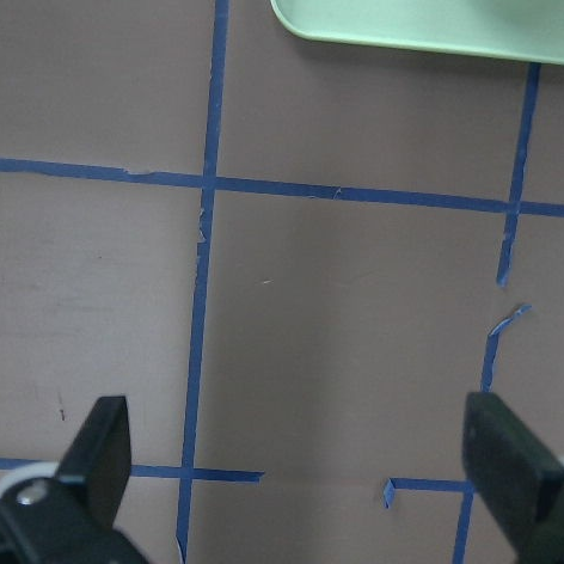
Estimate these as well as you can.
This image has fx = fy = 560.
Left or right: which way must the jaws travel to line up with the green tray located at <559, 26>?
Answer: Right
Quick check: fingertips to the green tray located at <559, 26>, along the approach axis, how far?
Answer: ~30.4 centimetres
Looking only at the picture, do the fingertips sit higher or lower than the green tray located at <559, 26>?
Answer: Lower
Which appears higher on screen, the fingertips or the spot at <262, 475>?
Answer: The fingertips
